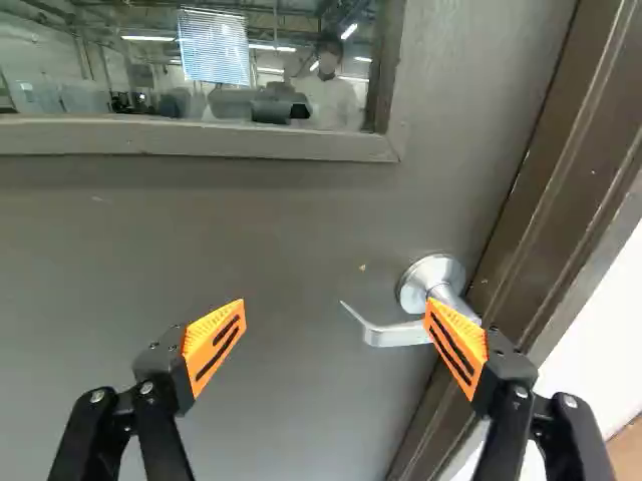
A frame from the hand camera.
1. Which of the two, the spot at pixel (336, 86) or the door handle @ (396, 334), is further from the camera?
The door handle @ (396, 334).
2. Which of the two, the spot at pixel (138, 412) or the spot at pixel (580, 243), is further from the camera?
The spot at pixel (580, 243).
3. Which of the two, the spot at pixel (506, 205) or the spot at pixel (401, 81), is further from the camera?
The spot at pixel (506, 205).
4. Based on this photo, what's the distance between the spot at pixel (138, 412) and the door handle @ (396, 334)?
0.19 m.
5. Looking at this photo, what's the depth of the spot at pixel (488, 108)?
0.21 m.
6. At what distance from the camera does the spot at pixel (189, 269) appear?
0.22 m.
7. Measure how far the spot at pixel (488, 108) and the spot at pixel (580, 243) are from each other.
0.14 m.
